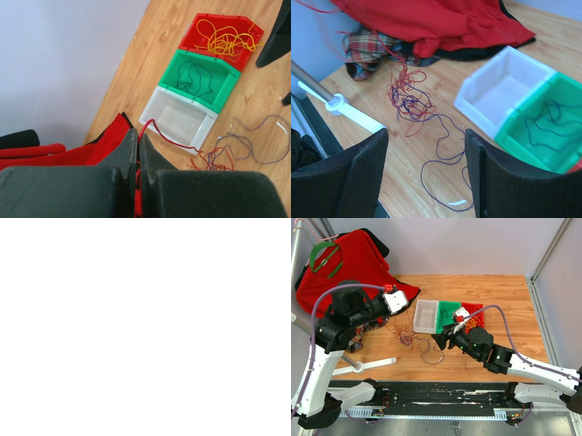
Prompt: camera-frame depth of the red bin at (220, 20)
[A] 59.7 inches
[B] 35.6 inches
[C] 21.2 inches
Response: [C]

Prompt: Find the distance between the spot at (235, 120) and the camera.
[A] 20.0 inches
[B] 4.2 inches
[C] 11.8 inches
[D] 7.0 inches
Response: [A]

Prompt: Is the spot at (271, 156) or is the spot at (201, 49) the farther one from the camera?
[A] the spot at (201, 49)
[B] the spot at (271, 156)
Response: [A]

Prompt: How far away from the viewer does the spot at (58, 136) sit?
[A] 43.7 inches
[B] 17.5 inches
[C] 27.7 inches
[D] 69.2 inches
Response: [C]

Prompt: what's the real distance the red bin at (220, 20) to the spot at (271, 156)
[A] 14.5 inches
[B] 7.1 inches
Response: [A]

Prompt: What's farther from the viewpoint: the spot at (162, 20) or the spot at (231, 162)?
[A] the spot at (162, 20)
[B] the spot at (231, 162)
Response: [A]

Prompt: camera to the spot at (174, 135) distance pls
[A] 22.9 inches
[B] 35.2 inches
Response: [A]

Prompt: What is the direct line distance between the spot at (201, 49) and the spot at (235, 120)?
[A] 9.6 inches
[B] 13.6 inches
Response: [A]

